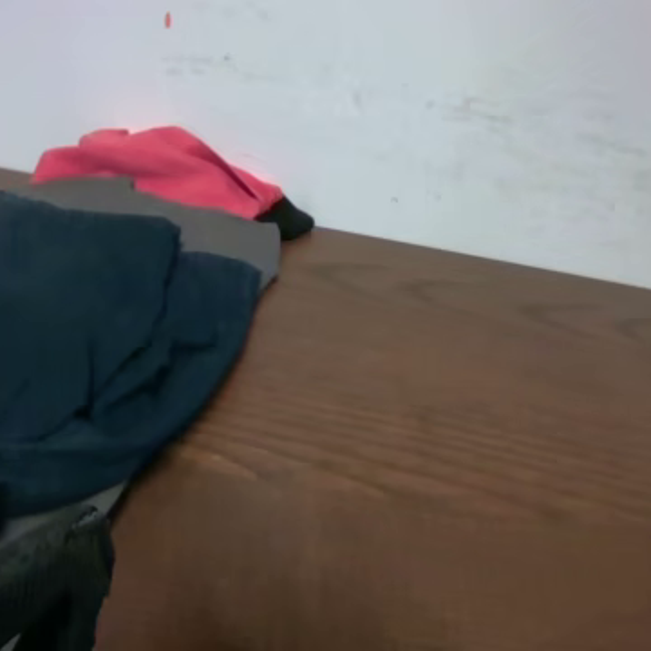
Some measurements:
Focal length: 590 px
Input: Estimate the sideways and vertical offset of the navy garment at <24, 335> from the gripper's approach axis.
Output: Left: 19.4 cm / down: 6.9 cm
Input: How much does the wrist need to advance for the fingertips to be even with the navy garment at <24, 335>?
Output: 20.5 cm
